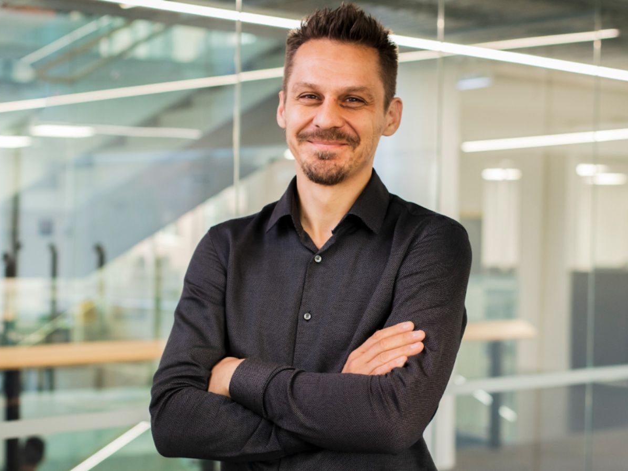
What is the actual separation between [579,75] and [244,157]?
196 cm

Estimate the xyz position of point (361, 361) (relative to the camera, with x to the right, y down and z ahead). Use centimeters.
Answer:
(11, 28, 182)

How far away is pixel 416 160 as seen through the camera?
3.99 meters

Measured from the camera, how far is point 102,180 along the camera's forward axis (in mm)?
3380

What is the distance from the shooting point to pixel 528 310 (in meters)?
4.26

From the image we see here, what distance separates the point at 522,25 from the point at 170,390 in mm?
3028

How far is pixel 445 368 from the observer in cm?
182

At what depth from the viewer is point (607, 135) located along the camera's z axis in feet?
14.5

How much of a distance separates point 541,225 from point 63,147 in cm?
241

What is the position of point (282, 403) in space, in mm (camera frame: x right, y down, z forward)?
(-66, 356, 1746)

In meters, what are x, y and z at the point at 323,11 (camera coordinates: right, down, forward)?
(0.02, -0.55, 2.00)

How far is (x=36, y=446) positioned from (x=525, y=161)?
269 centimetres

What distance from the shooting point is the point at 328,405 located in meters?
1.71

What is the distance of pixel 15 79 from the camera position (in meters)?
3.18

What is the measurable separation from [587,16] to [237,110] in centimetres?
205

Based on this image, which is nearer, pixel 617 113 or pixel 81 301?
pixel 81 301

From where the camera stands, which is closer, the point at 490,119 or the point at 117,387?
the point at 117,387

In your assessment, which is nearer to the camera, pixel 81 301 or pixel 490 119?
pixel 81 301

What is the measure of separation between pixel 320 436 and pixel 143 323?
75.3 inches

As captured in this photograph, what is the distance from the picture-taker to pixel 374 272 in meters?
1.94

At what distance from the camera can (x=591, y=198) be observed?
4.39m
